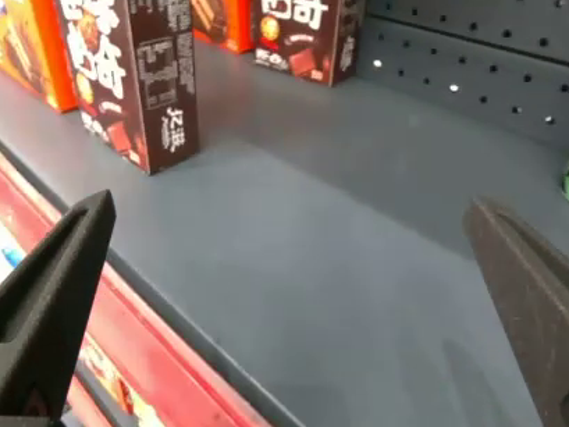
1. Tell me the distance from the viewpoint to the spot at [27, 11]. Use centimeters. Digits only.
34.3
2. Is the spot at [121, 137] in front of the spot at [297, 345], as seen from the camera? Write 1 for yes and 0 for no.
0
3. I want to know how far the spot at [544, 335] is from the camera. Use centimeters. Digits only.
9.2
